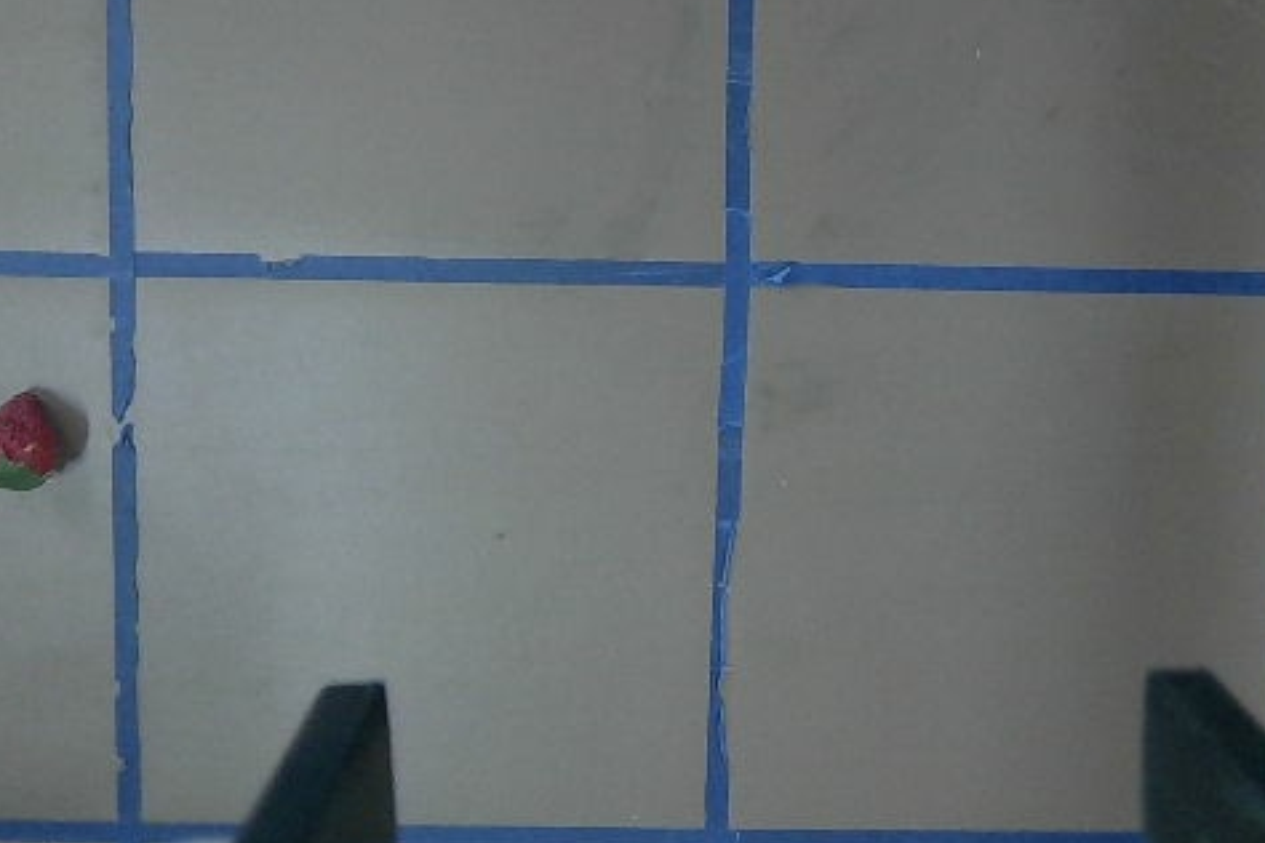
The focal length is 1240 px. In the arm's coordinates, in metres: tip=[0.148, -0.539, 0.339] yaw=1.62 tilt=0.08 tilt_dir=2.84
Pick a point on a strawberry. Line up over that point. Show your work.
Strawberry: at (12, 444)
Spot straight below the gripper: (682, 381)
Gap right in the image ~ -0.256 m
Gap up in the image ~ -0.013 m
Image right, in the arm's axes = (cos(yaw), sin(yaw)) = (cos(1.62), sin(1.62)) = (-0.049, 0.999)
Image up, in the arm's axes = (-sin(yaw), cos(yaw)) = (-0.999, -0.049)
Move = gap right * image right + gap up * image up = -0.256 * (-0.049, 0.999) + (-0.013) * (-0.999, -0.049) = (0.026, -0.255) m
New position = tip + move = (0.148, -0.539) + (0.026, -0.255) = (0.174, -0.794) m
Distance to move = sqrt(0.026**2 + (-0.255)**2) = 0.256 m
Lined up before moving (within 0.02 m)? 0.256 >= 0.02, so no
